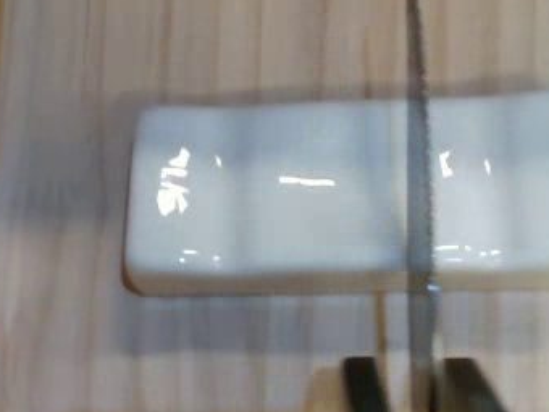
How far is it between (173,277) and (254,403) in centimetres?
3.7

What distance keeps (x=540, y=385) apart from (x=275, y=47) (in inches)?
4.12

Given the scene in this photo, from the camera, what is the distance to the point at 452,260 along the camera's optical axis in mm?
215

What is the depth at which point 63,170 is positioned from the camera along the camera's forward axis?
24.5 cm

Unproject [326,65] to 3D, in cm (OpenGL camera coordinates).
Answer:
(1.3, 3.5, -24.8)

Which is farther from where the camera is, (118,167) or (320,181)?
(118,167)

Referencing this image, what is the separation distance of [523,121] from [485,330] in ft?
0.161

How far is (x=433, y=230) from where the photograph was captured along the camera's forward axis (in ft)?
0.687

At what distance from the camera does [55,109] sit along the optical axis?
9.81 inches

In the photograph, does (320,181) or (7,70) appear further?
(7,70)

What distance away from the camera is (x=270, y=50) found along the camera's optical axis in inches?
9.85

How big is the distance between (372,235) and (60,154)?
0.083m

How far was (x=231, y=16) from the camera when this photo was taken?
0.830 ft

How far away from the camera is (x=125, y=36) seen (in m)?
0.253

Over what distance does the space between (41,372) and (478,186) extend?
11.2 cm

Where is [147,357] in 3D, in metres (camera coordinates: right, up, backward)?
(-0.031, -0.037, -0.233)

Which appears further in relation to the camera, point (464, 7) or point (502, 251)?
point (464, 7)

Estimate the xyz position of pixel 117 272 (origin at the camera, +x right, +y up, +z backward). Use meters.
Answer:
(-0.039, -0.016, -0.238)

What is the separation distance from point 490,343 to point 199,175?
0.078 meters

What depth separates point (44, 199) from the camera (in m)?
0.243

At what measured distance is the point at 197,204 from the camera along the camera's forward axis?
8.72 inches
